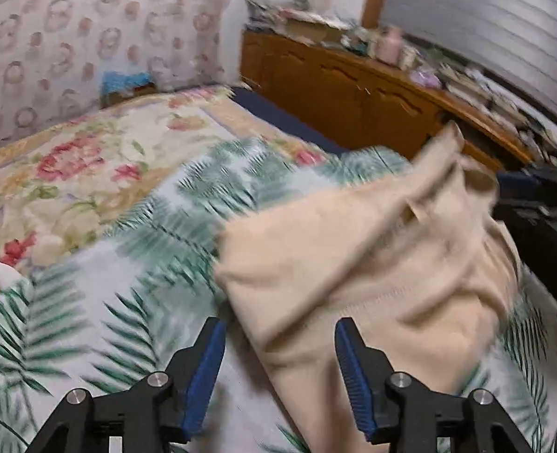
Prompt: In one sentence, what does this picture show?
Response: It shows black grippers around a beige piece of clothing on a leaf-patterned bed cover in a bedroom.

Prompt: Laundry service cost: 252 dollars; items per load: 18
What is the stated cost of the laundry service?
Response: The laundry service costs 252 dollars.

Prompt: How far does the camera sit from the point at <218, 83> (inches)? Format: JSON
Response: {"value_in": 74.3}

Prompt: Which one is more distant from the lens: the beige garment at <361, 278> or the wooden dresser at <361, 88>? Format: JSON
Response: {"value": "wooden dresser"}

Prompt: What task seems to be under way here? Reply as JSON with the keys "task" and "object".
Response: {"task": "handling or folding a garment on a bed", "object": "beige garment"}

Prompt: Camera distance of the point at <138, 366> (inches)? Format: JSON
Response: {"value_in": 5.3}

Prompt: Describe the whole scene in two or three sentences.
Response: A crumpled beige piece of fabric, apparently a garment, is on a bed with a white cover printed with green leaves. Black gripper fingers reach in from the bottom edge, and another dark device is at the right edge. Behind the bed are a floral-patterned cloth and a wooden piece of furniture with items on top.

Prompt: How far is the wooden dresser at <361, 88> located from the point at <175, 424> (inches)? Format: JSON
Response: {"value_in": 58.0}

